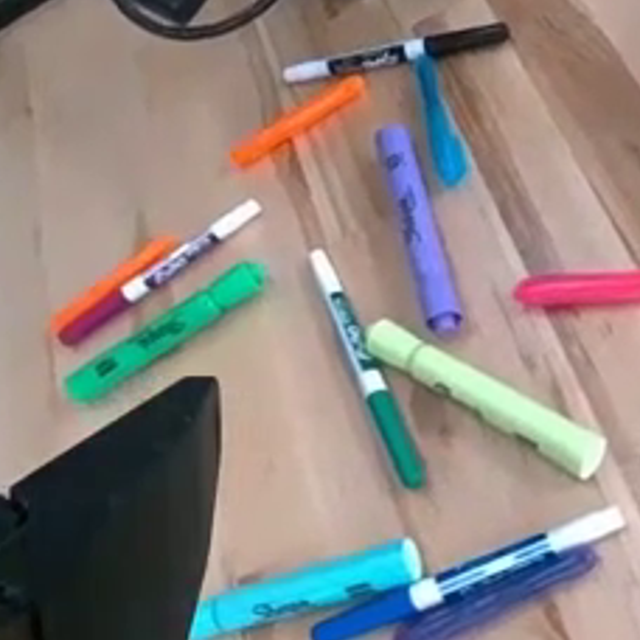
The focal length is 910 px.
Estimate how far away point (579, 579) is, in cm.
35.0
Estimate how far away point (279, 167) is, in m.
0.517
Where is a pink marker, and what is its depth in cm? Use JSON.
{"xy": [627, 284], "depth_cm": 38.8}
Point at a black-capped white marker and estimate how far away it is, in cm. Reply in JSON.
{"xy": [484, 37], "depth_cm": 49.1}
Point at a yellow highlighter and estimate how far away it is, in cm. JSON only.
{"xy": [571, 444], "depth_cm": 36.1}
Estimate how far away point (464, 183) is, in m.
0.459
